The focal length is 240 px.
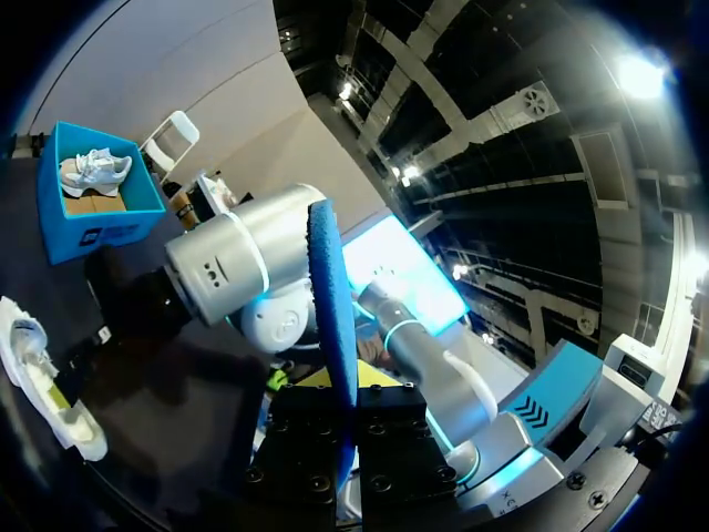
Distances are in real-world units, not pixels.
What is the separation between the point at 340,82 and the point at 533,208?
5.71 meters

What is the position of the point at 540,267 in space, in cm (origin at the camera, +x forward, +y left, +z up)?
(397.3, -414.0, 8.3)

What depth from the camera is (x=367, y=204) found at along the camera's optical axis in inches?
87.06

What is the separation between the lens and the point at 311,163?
2163 mm

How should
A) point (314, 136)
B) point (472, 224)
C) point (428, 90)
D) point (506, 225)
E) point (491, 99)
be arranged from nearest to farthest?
point (314, 136)
point (491, 99)
point (428, 90)
point (506, 225)
point (472, 224)

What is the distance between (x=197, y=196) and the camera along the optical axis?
145.0 centimetres

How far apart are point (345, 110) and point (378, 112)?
125.1 centimetres

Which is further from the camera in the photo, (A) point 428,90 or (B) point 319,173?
(A) point 428,90

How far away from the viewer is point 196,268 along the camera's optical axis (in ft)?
0.54

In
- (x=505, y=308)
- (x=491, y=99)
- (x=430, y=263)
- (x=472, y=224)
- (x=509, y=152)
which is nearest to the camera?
(x=430, y=263)

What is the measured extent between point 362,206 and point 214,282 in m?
2.14

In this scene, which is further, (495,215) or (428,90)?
(495,215)

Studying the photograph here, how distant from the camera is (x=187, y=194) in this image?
143.9cm

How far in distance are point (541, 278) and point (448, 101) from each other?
423.7 centimetres

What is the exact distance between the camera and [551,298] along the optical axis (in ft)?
13.02

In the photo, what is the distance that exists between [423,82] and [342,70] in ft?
8.55

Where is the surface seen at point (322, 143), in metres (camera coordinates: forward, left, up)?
(2.148, 0.306, 1.315)

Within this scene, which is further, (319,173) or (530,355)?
(530,355)

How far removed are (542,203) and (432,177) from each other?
290.2 centimetres

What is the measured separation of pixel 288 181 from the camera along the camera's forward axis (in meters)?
2.17

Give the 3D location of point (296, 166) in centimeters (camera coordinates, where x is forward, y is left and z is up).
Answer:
(216.2, 57.0, 105.8)

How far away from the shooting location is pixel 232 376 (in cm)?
60.7

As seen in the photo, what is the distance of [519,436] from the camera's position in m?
0.32
